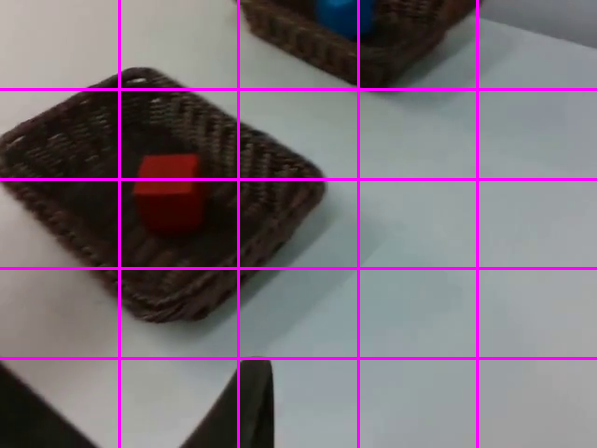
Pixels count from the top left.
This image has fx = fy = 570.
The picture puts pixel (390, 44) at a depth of 0.697 m.
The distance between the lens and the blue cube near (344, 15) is 0.669 m.
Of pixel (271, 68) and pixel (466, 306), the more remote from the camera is pixel (271, 68).
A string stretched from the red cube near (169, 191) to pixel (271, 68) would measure 0.291 m.
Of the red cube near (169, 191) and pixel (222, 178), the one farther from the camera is pixel (222, 178).
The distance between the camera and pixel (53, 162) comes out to 0.570 m.
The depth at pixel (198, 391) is 0.424 m.
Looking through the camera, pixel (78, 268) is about 0.511 m away.
